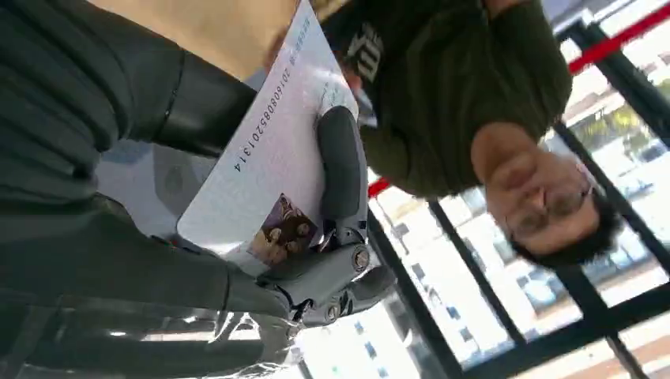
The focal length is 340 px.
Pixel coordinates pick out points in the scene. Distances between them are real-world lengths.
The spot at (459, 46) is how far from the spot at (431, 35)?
2.8 inches
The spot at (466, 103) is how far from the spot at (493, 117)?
2.4 inches
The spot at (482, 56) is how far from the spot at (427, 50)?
4.8 inches
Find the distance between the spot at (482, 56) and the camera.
Roughly 28.2 inches.
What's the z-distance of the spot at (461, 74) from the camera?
Looks like 28.7 inches.
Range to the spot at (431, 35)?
About 30.2 inches.
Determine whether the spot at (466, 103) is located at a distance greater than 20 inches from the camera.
Yes.
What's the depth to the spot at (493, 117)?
Maybe 27.5 inches.
